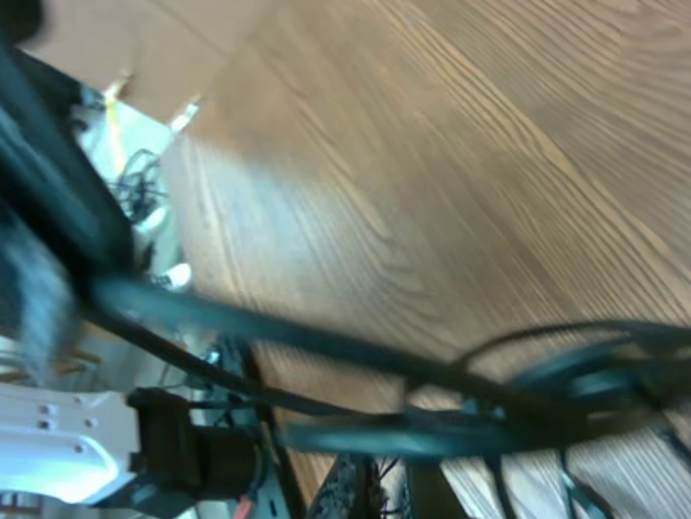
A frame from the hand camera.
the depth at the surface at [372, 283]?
20.5 inches
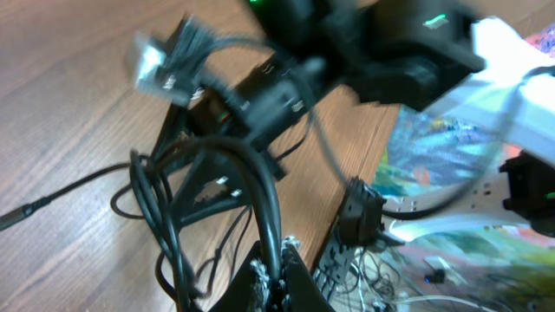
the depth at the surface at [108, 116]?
18.7 inches
